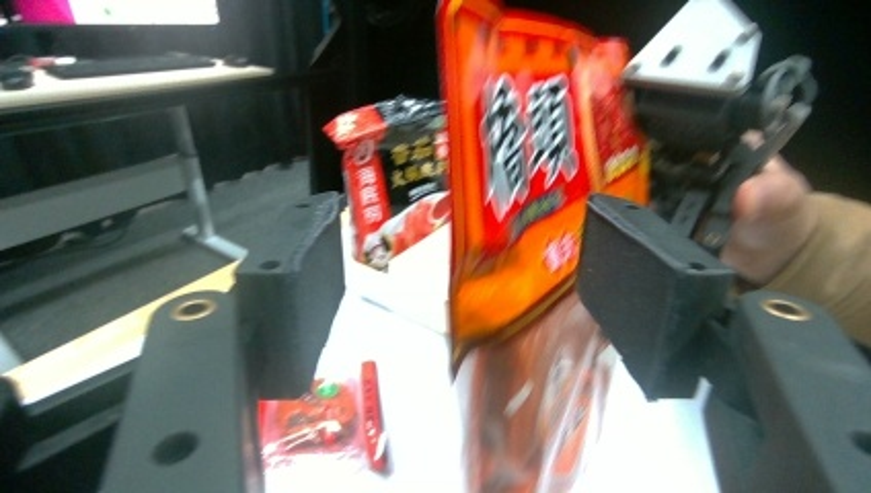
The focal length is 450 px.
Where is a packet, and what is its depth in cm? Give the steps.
Location: (389, 134)
Edge pixels: (380, 103), (412, 245)
Apparent span = sqrt((412 - 380)^2 + (245 - 103)^2) = 146 px
Real span: about 15.5 cm
Distance = focal length * real span / apparent span = 450 * 15.5 / 146 = 47.8 cm
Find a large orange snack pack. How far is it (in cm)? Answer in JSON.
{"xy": [549, 148], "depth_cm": 14.0}
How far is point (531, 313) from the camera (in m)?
0.138
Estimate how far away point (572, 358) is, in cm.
16.7
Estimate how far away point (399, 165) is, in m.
0.468
